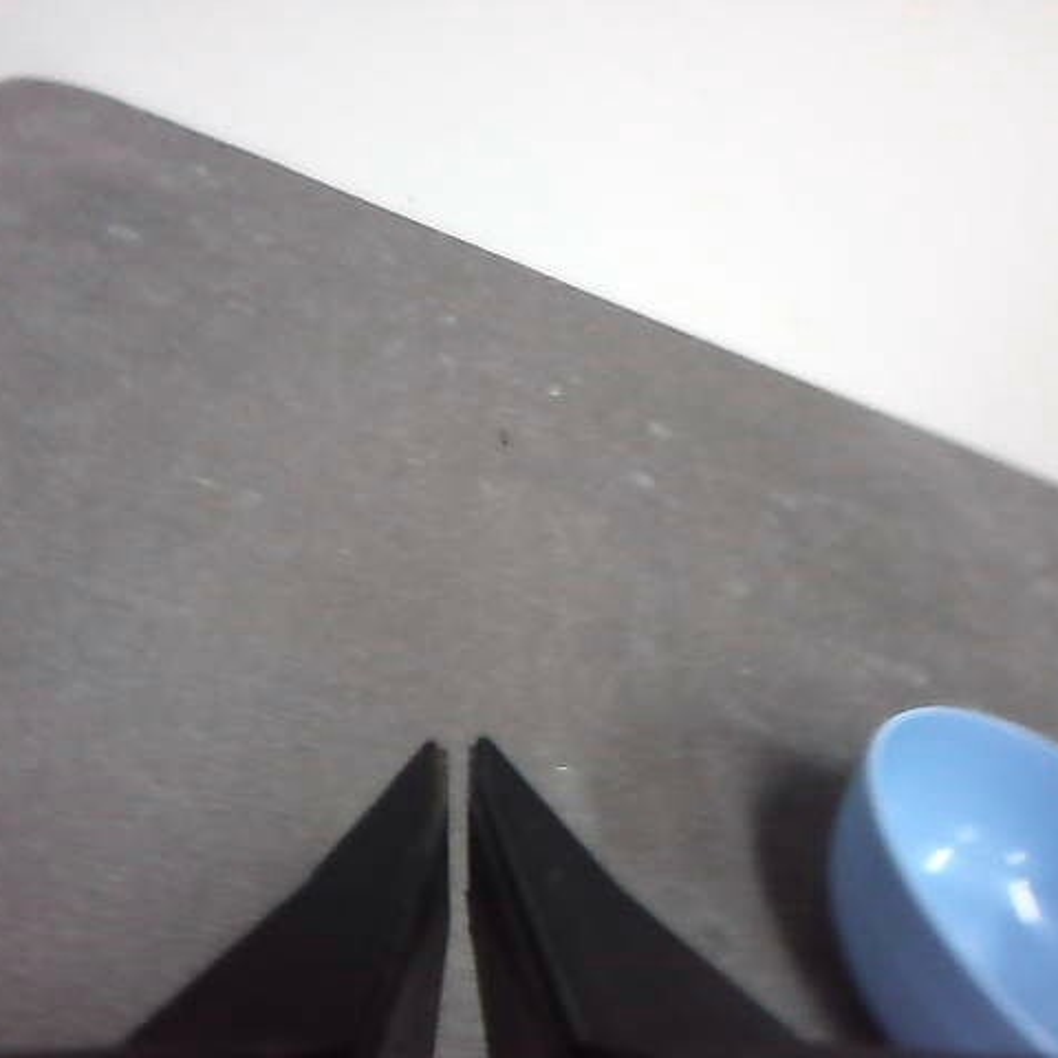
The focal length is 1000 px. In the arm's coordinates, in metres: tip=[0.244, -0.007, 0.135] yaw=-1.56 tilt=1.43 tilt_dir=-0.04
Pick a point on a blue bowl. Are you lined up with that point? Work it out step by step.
Blue bowl: pixel (988, 858)
Where the gripper would land if lowered vertically: below the picture
Gap right in the picture ≈ 0.213 m
Gap up in the picture ≈ 0.136 m
Picture right, in the arm's axes = (cos(yaw), sin(yaw)) = (cos(-1.56), sin(-1.56)) = (0.011, -1.000)
Picture up, in the arm's axes = (-sin(yaw), cos(yaw)) = (1.000, 0.011)
Move = gap right · picture right + gap up · picture up = 0.213 · (0.011, -1.000) + 0.136 · (1.000, 0.011) = (0.138, -0.212) m
New position = tip + move = (0.244, -0.007) + (0.138, -0.212) = (0.382, -0.219) m
Length of the move = √(0.138² + (-0.212)²) = 0.253 m
Lined up (within 0.02 m)? 0.253 ≥ 0.02, so no
